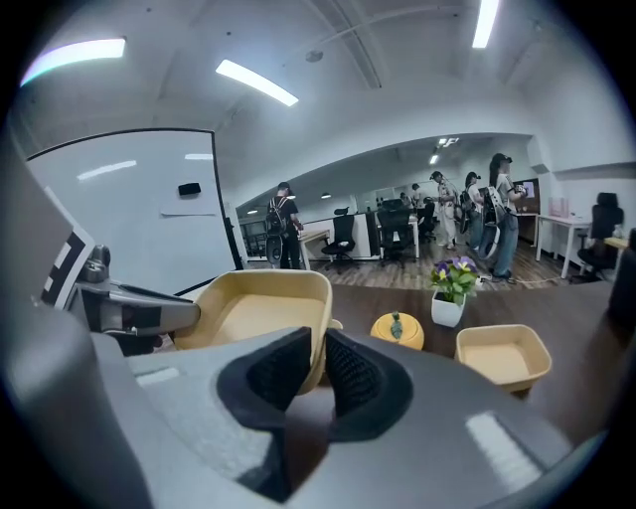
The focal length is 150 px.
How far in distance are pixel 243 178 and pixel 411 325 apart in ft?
17.42

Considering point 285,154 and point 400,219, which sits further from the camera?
point 285,154

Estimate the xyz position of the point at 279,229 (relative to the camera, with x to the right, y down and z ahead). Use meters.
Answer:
(-0.597, -0.394, 2.149)

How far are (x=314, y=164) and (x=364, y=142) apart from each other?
1128 millimetres

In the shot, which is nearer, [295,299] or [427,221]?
[295,299]

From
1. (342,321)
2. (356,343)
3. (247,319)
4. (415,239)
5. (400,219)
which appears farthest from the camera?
(415,239)

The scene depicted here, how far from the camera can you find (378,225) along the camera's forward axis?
279.7 cm

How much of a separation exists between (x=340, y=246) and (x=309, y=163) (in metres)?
1.96

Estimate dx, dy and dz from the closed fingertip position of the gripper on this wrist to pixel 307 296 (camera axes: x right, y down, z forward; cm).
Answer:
(-0.7, -0.9, 5.1)

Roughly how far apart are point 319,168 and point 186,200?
9.638 ft

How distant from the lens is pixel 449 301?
0.854ft

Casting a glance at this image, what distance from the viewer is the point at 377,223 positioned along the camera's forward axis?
2.80 meters

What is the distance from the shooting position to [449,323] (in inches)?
9.62

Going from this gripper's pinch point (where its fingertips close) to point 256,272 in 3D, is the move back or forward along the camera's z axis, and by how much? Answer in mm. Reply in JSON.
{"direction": "forward", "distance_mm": 52}

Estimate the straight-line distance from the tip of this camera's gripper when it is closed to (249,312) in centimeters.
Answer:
8.8

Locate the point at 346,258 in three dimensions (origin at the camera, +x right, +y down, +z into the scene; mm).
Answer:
(561, 68, 3193)

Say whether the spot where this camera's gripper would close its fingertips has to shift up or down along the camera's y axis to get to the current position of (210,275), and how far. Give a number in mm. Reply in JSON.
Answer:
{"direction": "down", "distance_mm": 55}

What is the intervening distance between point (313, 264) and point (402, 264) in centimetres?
188.9

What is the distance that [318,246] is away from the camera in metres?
3.49

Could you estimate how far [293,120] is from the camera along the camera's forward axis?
2.73 metres

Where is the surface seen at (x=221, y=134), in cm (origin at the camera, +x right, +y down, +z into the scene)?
(-240.9, -294.7, 265.6)

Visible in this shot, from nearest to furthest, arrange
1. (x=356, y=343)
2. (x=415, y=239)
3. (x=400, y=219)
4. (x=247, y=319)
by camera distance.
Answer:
(x=356, y=343)
(x=247, y=319)
(x=400, y=219)
(x=415, y=239)

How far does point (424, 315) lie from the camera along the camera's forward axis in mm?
313

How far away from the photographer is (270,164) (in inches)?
137.40

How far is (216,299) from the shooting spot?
152 millimetres

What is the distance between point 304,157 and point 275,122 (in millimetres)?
1212

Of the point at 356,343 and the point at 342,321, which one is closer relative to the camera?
the point at 356,343
